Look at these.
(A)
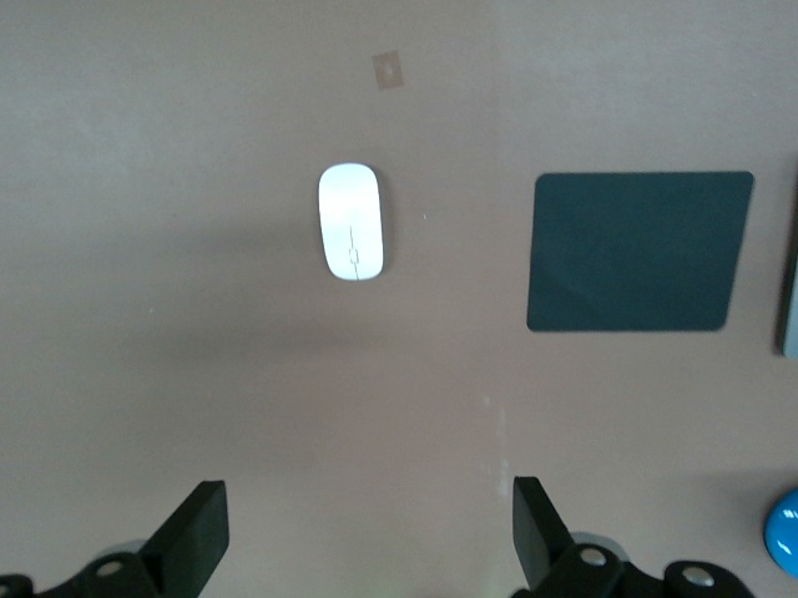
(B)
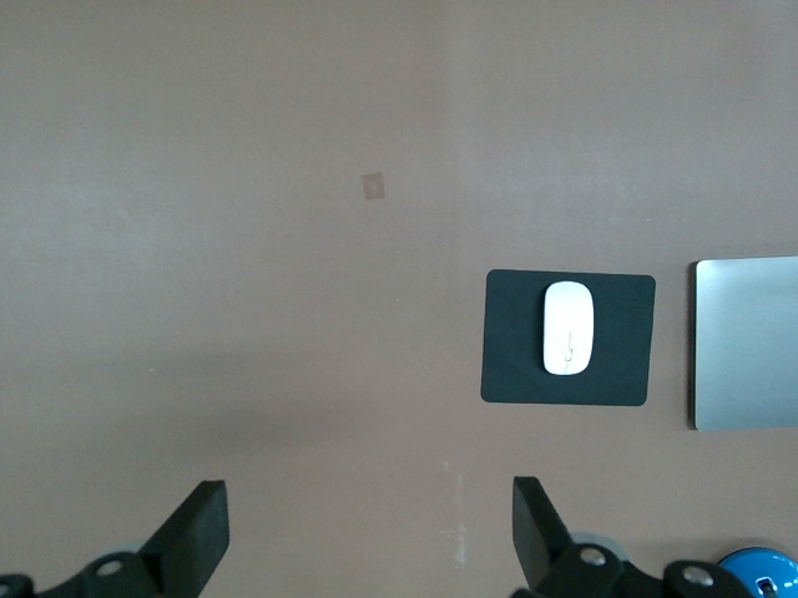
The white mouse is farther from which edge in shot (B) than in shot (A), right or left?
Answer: Left
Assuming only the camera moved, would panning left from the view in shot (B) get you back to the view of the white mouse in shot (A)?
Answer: No
